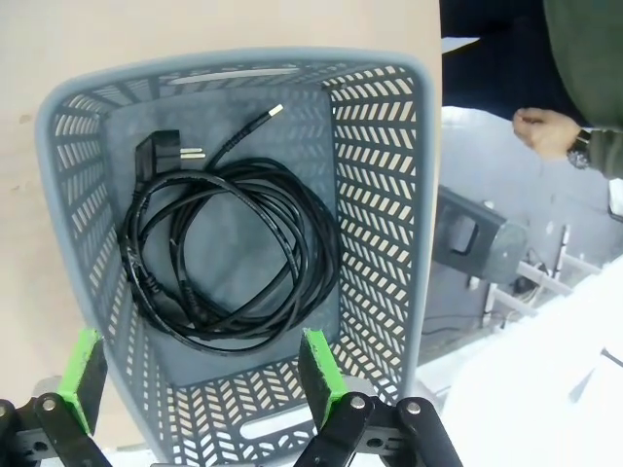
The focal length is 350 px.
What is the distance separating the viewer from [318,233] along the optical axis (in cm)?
34.6

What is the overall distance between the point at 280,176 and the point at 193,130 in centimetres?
8.8

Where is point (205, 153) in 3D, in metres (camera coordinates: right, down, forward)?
(-0.088, -0.080, 0.297)

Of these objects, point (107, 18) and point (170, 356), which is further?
point (170, 356)

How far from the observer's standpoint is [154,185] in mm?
274

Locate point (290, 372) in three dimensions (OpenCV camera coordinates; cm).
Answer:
(-1.7, 14.2, 37.8)

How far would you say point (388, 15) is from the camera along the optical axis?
258 millimetres

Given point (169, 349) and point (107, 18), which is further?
point (169, 349)

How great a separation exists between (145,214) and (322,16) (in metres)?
0.235

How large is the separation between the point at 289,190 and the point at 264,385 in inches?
8.36

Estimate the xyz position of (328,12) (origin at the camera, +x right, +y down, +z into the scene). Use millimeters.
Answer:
(19, -197, 256)

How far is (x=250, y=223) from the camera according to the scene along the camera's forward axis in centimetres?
33.1

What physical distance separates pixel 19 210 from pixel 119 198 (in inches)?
6.05

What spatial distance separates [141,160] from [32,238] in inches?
7.14

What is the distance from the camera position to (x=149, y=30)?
26.0 centimetres

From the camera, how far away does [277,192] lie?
0.314 meters

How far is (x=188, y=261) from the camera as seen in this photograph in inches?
12.84

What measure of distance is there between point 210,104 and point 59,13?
218 millimetres

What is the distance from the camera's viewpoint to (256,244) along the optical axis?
0.338 metres

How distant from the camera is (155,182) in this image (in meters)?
0.274
